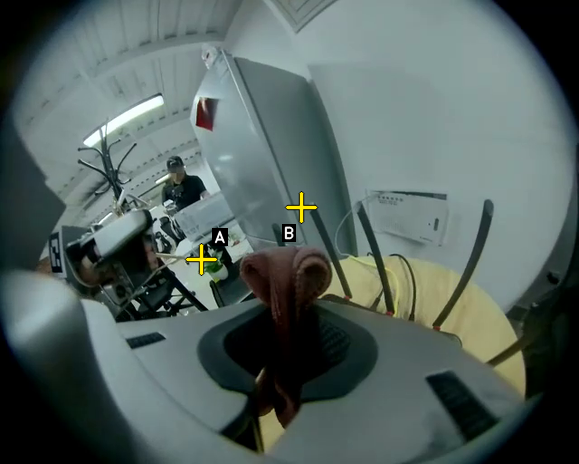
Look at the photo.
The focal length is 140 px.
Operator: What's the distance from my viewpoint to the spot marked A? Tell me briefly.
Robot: The depth is 1.053 meters.
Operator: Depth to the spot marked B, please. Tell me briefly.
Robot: It's about 0.568 meters away.
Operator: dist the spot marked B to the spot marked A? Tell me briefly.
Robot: Straight line: 1.028 meters.
